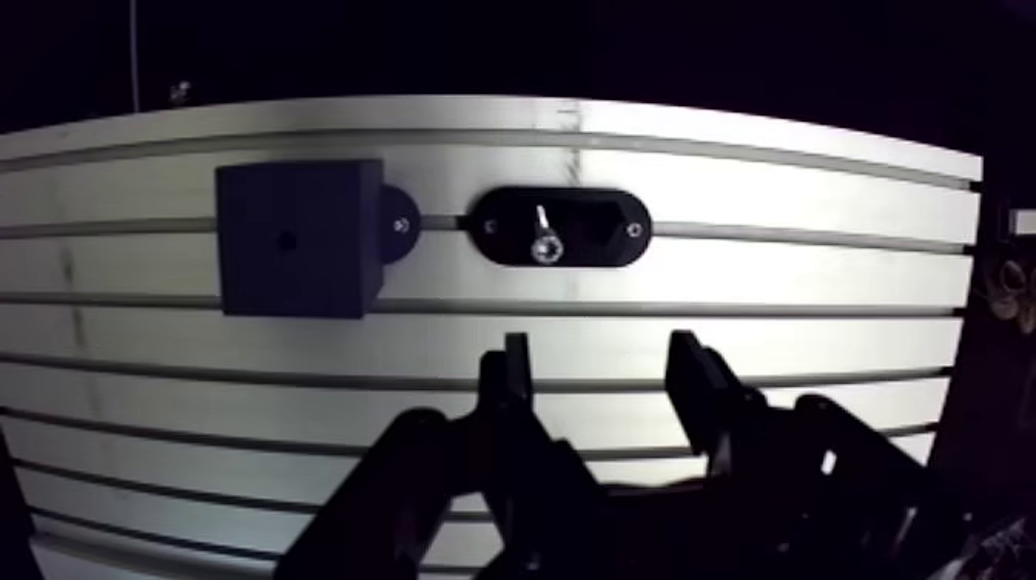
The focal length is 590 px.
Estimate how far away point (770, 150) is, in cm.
33.6
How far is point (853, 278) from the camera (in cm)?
35.3
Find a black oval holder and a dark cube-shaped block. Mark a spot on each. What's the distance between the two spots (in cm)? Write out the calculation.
Black oval holder: pixel (617, 225), depth ≈ 32.6 cm
Dark cube-shaped block: pixel (298, 235), depth ≈ 26.8 cm
Offset in the image plane ≈ 16.2 cm
Depth offset = 32.6 − 26.8 = 5.8 cm
Straight-line distance = √(offset in the image plane² + depth offset²) = √(16.2² + 5.8²) = 17.2 cm
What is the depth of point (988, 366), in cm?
133.8
